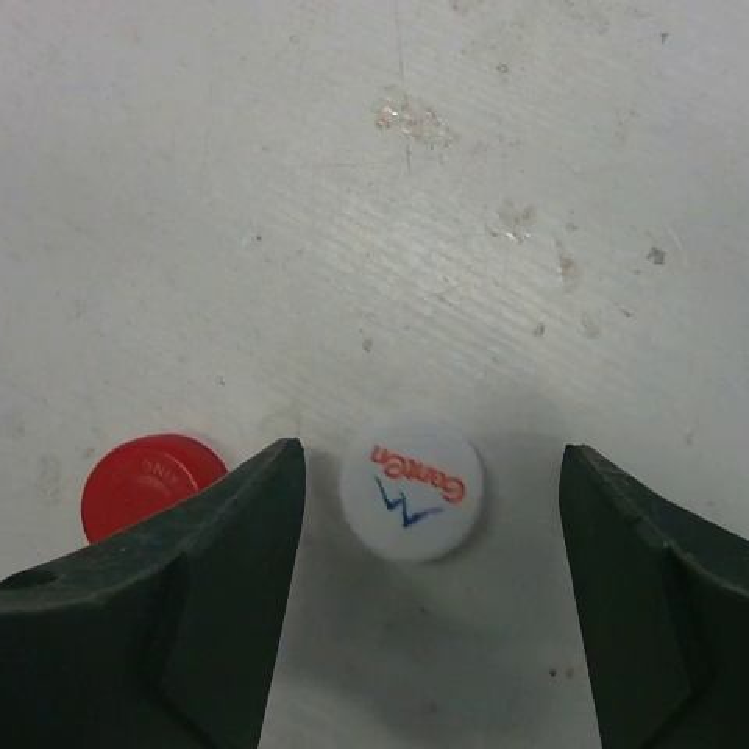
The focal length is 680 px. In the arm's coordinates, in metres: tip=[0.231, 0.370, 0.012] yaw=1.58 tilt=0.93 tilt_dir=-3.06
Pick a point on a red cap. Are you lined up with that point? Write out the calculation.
Red cap: pixel (147, 481)
Where the gripper would land if lowered straight down: (432, 455)
Gap right in the picture ≈ -0.064 m
Gap up in the picture ≈ -0.006 m
Picture right, in the arm's axes = (cos(yaw), sin(yaw)) = (cos(1.58), sin(1.58)) = (-0.009, 1.000)
Picture up, in the arm's axes = (-sin(yaw), cos(yaw)) = (-1.000, -0.009)
Move = gap right × picture right + gap up × picture up = -0.064 × (-0.009, 1.000) + (-0.006) × (-1.000, -0.009) = (0.007, -0.064) m
Target = tip + move = (0.231, 0.370) + (0.007, -0.064) = (0.238, 0.306) m
Length of the move = √(0.007² + (-0.064)²) = 0.064 m
Lined up (within 0.02 m)? 0.064 ≥ 0.02, so no
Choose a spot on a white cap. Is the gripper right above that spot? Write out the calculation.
White cap: pixel (411, 492)
Where the gripper would land if lowered straight down: (432, 455)
Gap right in the picture ≈ -0.004 m
Gap up in the picture ≈ -0.008 m
Picture right, in the arm's axes = (cos(yaw), sin(yaw)) = (cos(1.58), sin(1.58)) = (-0.009, 1.000)
Picture up, in the arm's axes = (-sin(yaw), cos(yaw)) = (-1.000, -0.009)
Move = gap right × picture right + gap up × picture up = -0.004 × (-0.009, 1.000) + (-0.008) × (-1.000, -0.009) = (0.008, -0.004) m
Target = tip + move = (0.231, 0.370) + (0.008, -0.004) = (0.239, 0.366) m
Length of the move = √(0.008² + (-0.004)²) = 0.009 m
Lined up (within 0.02 m)? 0.009 < 0.02, so yes
